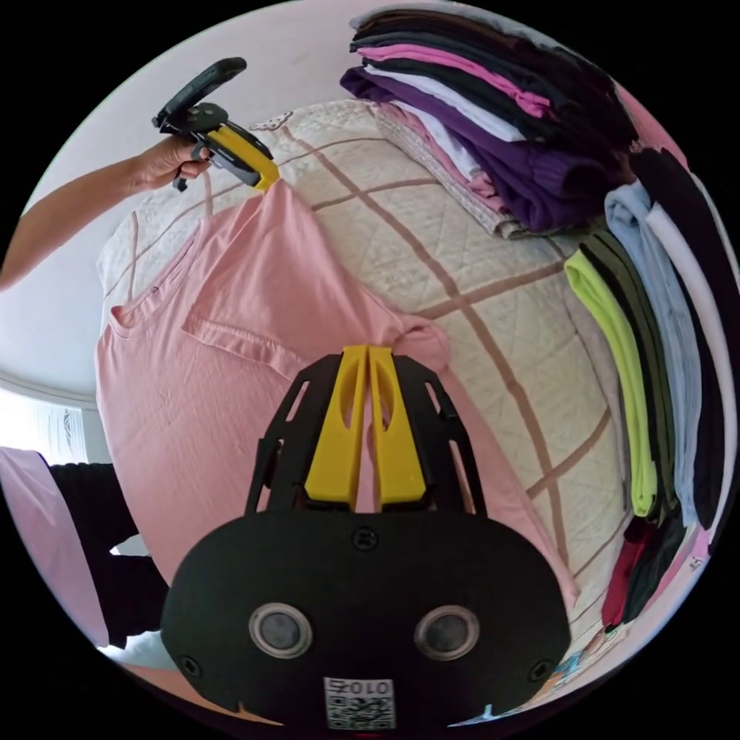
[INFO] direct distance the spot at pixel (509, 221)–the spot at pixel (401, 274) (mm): 147
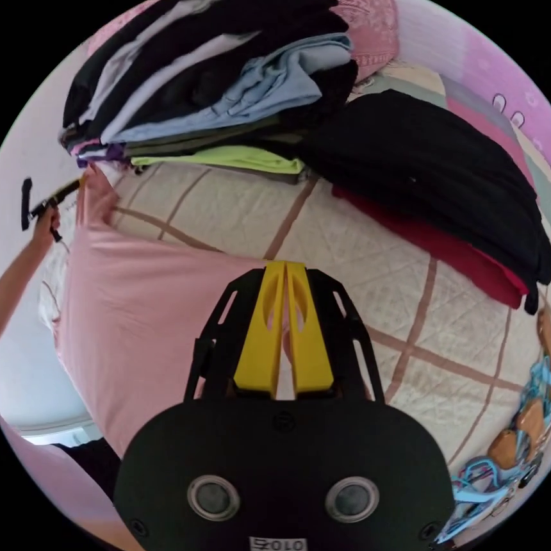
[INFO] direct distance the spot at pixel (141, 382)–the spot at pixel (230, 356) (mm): 235
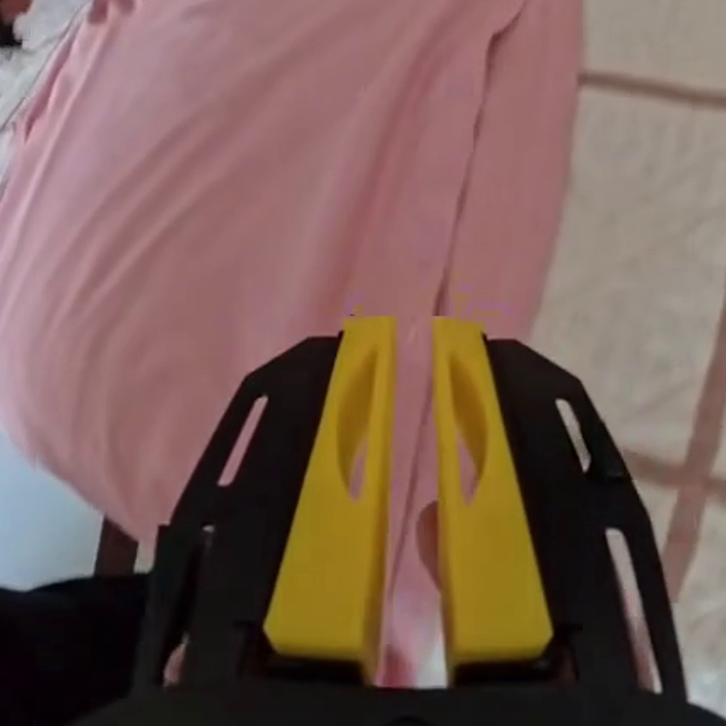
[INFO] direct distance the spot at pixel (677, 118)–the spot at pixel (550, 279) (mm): 108
